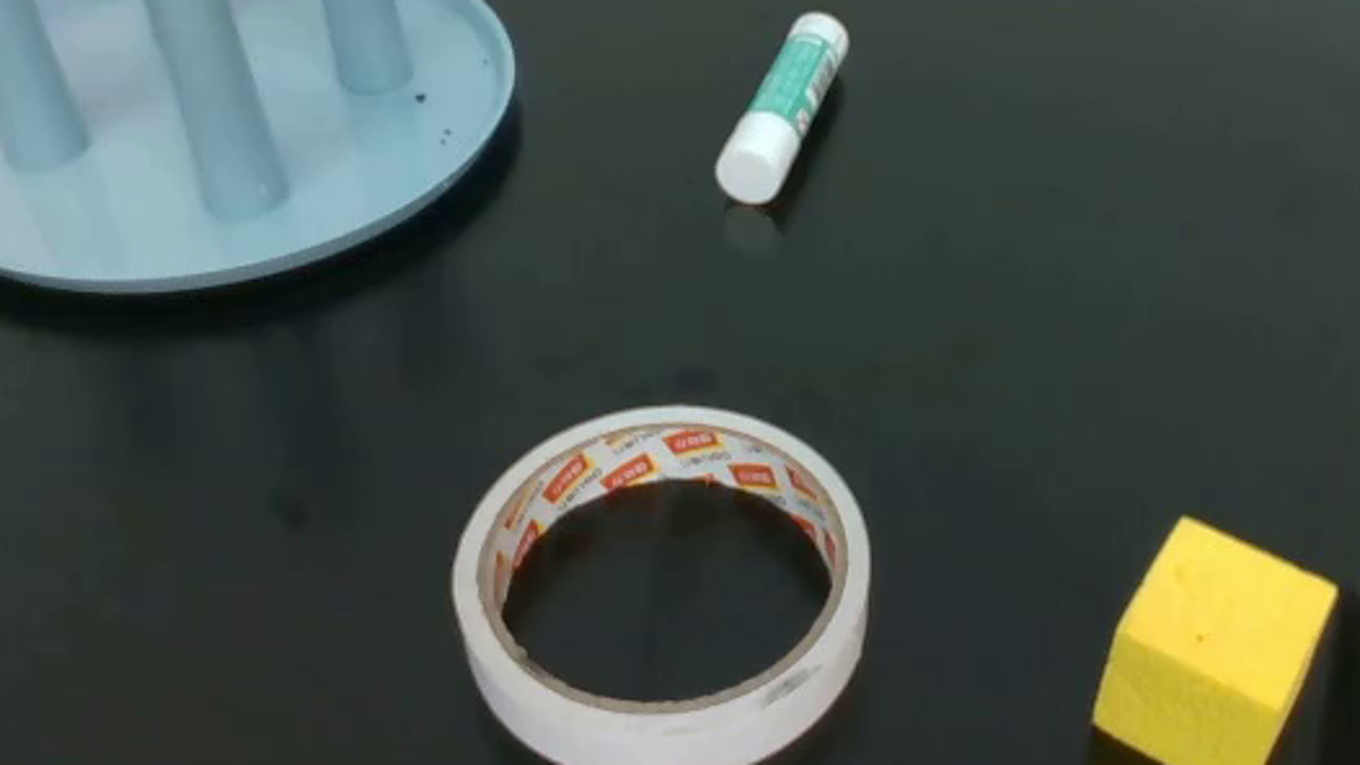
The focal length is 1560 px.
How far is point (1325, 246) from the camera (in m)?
0.462
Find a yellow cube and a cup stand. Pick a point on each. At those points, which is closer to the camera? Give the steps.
Yellow cube: at (1211, 660), depth ≈ 31.0 cm
Cup stand: at (239, 177), depth ≈ 46.4 cm
Compare the depths: 31.0 < 46.4
Answer: yellow cube
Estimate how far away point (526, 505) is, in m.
0.365
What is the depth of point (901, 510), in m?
0.383
